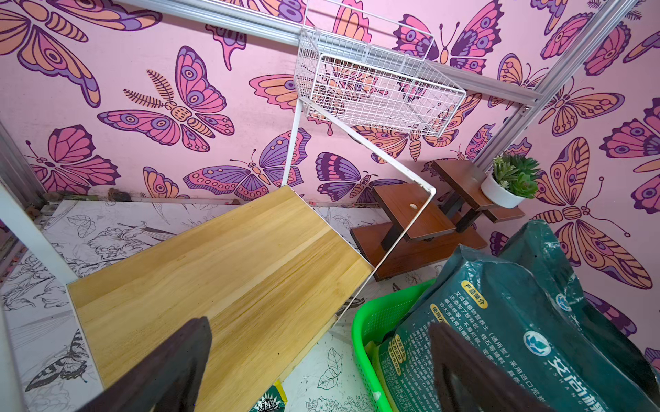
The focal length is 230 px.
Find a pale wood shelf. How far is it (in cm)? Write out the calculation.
Location: (214, 267)
Edges: (193, 228), (266, 389)
Size in the image = √((266 - 193)² + (389 - 228)²) = 177 px
Real size ≈ 19.4 cm
Depth = focal length · real size / size in the image = 230 · 19.4 / 177 = 25.2 cm
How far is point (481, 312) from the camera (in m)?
0.24
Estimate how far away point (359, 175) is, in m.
0.69
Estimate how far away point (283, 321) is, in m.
0.26
